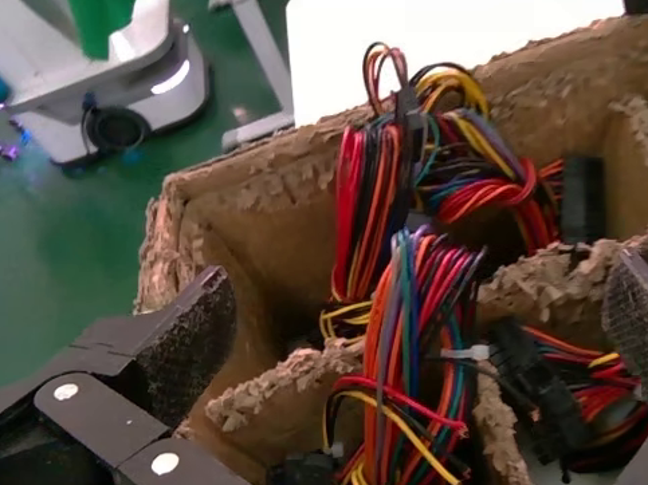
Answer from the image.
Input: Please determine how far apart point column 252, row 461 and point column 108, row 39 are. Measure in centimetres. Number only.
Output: 141.5
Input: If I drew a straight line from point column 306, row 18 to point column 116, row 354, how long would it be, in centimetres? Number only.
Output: 86.1
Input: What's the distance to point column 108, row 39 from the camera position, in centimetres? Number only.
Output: 144.2
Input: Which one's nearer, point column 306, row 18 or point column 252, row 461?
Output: point column 252, row 461
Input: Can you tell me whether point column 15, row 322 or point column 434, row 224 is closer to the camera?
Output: point column 434, row 224
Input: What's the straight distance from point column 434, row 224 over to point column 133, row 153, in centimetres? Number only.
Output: 196.8
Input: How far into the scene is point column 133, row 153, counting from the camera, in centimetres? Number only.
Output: 204.9
